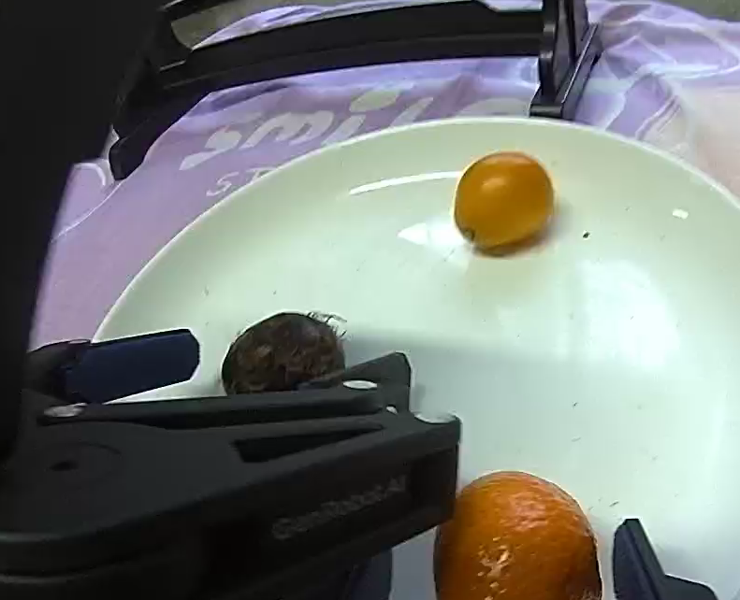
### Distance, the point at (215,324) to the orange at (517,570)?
Around 7.1 inches

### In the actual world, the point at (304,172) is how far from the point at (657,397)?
Around 7.4 inches

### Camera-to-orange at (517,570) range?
Around 3.8 inches

